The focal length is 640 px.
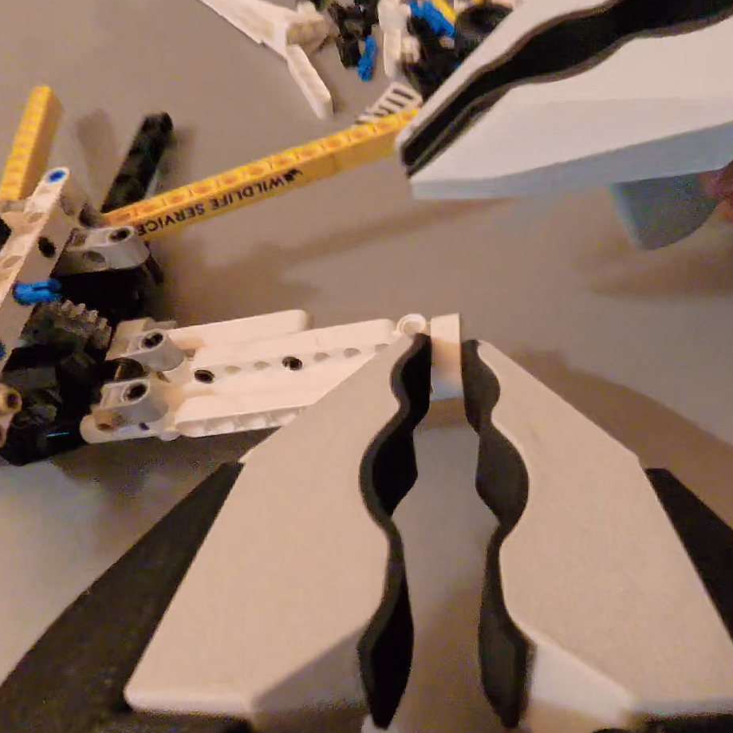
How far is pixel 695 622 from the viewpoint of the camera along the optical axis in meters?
0.07

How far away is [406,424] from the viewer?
0.10 meters

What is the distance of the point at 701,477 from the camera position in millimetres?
175

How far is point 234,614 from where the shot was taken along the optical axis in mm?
74

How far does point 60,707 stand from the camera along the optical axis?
0.07 m

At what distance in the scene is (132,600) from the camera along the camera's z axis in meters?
0.08

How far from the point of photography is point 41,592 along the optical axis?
0.18 metres

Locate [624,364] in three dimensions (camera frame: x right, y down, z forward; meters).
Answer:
(0.085, 0.001, 0.198)

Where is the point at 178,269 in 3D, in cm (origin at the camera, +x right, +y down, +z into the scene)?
(-6.2, -3.2, 23.9)

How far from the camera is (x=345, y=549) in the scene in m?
0.08

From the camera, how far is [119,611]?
7.6 centimetres
